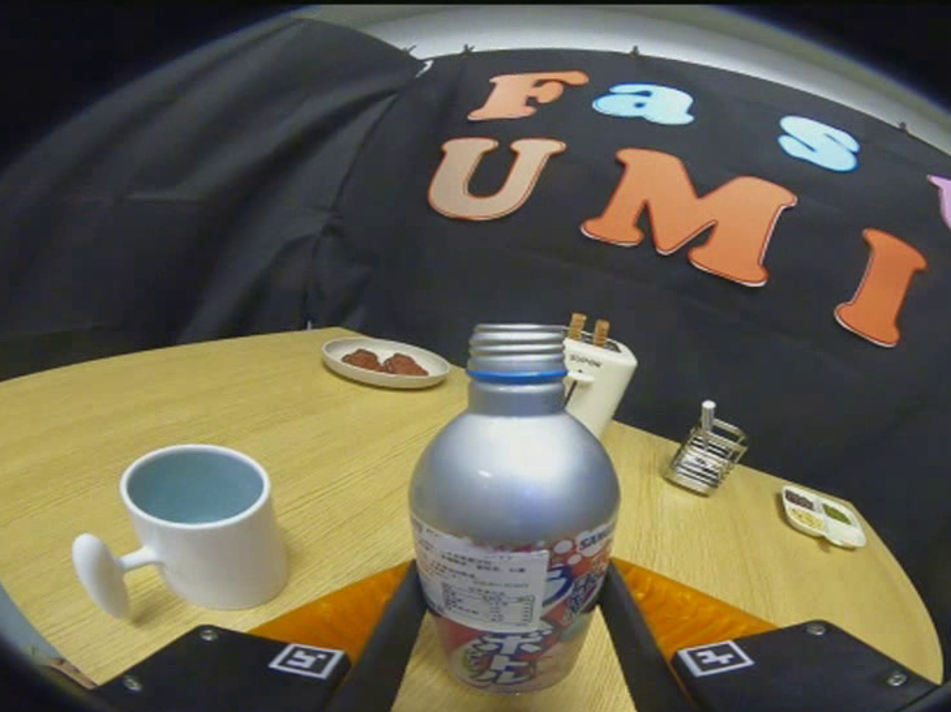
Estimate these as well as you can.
From the camera's viewpoint, the farther of the little tray and the bottle is the little tray.
The orange coaster sits 100 mm from the camera.
A string stretched from the orange coaster at column 699, row 613 to the white holder at column 600, row 380 would measure 436 mm.
